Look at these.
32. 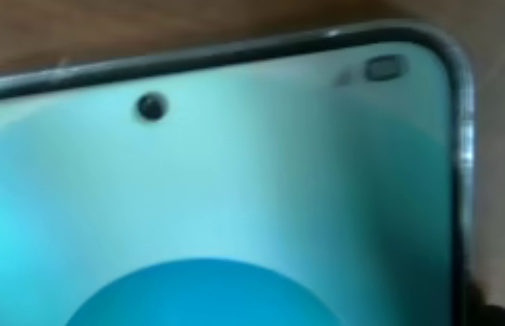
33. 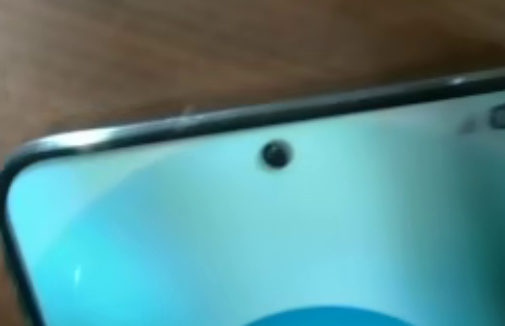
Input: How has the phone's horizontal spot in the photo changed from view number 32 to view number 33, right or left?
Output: right
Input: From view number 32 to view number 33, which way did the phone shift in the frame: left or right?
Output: right
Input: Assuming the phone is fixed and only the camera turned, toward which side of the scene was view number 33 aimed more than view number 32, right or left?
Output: left
